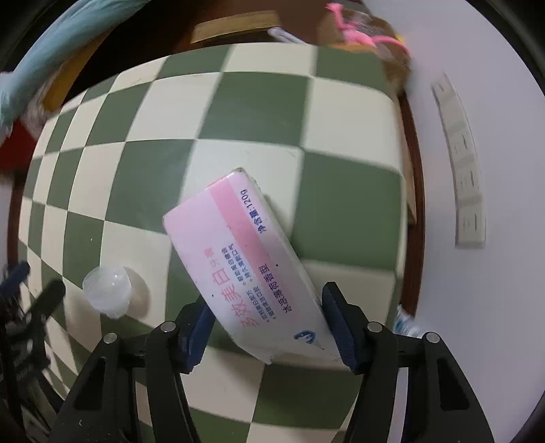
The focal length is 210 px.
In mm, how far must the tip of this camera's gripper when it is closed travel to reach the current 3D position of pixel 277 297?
37

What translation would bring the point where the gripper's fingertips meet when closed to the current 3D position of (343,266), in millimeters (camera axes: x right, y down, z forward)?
(46, -14, 1)

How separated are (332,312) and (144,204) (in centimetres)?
15.0

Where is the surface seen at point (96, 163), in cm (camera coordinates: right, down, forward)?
(-17.7, -7.0, 15.0)

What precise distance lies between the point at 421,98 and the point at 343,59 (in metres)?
0.51

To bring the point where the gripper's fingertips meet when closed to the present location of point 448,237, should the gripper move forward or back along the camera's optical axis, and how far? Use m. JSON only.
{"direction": "forward", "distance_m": 0.223}

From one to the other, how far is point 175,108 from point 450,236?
535 mm

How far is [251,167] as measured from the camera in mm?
138

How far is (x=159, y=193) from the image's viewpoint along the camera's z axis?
14.2 centimetres

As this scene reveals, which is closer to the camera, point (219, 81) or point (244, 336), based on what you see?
point (244, 336)

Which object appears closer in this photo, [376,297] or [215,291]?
[215,291]

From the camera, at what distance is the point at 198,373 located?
131 mm

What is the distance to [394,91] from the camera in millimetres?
334

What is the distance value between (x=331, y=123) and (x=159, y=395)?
0.18 meters

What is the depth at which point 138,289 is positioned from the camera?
139 millimetres

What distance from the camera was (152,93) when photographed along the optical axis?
5.88 inches

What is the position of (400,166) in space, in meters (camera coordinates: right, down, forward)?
(0.098, -0.050, 0.132)

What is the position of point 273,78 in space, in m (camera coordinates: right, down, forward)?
(0.001, -0.127, 0.141)

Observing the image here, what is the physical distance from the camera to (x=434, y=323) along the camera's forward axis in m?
0.35

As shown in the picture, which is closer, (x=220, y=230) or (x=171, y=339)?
(x=171, y=339)

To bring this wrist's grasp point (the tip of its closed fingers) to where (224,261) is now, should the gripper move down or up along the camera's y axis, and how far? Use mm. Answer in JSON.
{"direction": "up", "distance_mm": 23}

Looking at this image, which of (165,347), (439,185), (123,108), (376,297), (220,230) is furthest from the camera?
(439,185)

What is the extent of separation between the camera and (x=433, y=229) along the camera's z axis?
16.31 inches

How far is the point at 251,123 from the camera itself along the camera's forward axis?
140 mm

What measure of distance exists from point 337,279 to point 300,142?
0.10 m

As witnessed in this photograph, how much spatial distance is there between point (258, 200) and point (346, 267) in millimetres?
76

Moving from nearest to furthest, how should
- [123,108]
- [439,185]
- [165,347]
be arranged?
[165,347], [123,108], [439,185]
